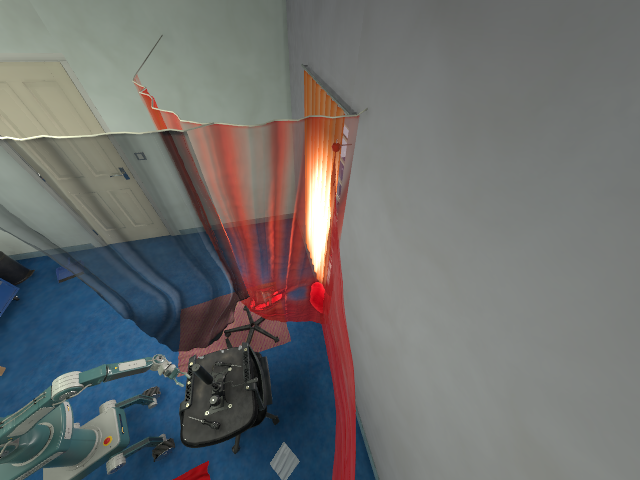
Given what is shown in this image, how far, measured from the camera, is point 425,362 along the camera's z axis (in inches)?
32.19

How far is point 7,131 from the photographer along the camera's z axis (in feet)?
6.616

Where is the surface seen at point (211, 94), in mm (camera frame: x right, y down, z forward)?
(-1049, -1407, 2203)

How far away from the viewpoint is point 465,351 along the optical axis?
0.621m

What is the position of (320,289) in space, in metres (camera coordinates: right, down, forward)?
(0.004, 0.420, 1.935)

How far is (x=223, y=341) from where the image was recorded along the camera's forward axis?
232.1cm

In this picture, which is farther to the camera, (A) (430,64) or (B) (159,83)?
(B) (159,83)

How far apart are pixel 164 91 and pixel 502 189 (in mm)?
2739

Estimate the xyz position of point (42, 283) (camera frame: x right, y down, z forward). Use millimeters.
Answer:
(-3266, 512, 2681)

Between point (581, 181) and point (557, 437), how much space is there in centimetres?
47.5

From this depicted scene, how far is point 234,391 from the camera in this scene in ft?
4.558

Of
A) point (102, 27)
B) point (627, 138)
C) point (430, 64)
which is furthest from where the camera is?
point (102, 27)

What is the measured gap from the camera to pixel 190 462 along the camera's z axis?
172.5 centimetres

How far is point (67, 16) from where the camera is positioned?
164.8cm

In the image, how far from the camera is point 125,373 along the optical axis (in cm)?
120.6

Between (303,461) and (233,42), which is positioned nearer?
(303,461)

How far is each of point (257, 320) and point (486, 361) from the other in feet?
7.054

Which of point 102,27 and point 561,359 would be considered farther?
point 102,27

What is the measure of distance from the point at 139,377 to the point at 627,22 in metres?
3.108

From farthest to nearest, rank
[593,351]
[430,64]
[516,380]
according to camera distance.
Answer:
[430,64], [516,380], [593,351]

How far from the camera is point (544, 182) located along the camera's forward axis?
383 mm

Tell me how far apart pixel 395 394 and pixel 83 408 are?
2.578 metres

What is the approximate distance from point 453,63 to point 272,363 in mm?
2443
